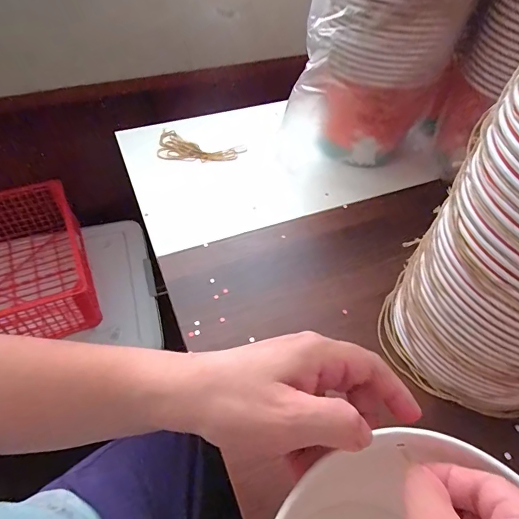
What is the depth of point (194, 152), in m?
0.577
